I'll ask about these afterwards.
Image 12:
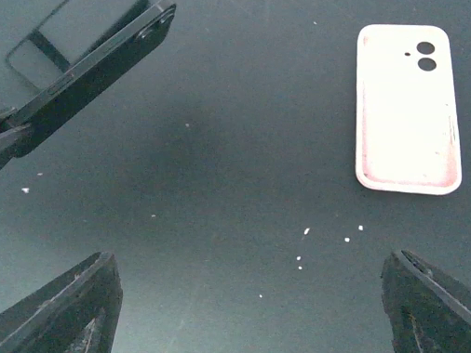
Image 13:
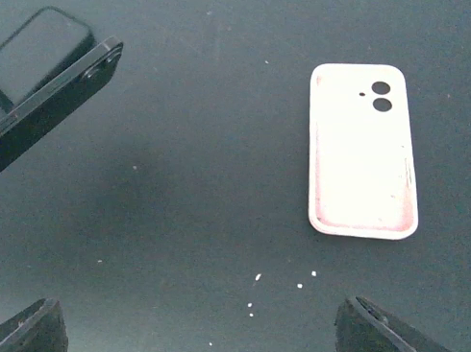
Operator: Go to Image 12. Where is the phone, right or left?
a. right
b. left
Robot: a
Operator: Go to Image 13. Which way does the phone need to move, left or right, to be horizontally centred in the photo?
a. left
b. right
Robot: a
